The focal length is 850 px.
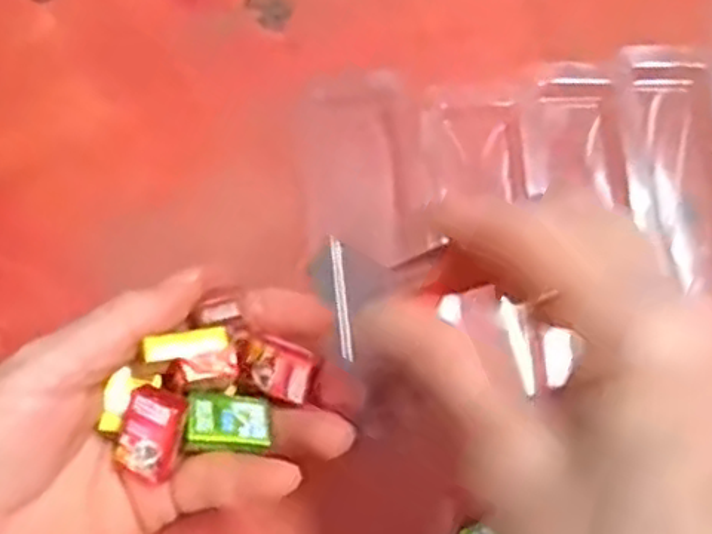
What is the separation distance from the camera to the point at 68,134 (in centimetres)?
32.7

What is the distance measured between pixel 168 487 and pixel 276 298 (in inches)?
2.66

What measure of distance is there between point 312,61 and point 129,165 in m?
0.083

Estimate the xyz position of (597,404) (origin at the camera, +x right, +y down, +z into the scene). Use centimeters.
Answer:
(4.9, 2.8, 17.4)

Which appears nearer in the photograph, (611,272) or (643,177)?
(611,272)

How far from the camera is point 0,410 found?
9.12 inches

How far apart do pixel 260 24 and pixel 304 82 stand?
33 mm

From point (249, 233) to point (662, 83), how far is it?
17.2cm

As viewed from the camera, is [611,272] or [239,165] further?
[239,165]

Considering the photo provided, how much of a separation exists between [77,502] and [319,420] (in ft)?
0.243

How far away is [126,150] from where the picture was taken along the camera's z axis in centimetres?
32.7

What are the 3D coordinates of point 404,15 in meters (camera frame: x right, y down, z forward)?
(0.020, -0.103, 0.350)

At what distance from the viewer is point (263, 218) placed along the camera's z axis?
1.041 ft

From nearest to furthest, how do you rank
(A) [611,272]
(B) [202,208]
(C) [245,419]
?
(A) [611,272], (C) [245,419], (B) [202,208]

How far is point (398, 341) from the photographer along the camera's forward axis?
0.708ft

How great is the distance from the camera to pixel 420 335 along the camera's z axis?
0.212m

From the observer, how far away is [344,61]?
0.341 metres

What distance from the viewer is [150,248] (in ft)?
1.037

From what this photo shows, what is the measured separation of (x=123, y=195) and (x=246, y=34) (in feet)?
0.274

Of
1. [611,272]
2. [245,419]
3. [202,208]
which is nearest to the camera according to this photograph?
[611,272]

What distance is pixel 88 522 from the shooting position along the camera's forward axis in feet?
0.813

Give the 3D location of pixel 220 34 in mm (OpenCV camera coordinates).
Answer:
(-55, -94, 346)

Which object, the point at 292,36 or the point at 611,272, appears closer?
the point at 611,272
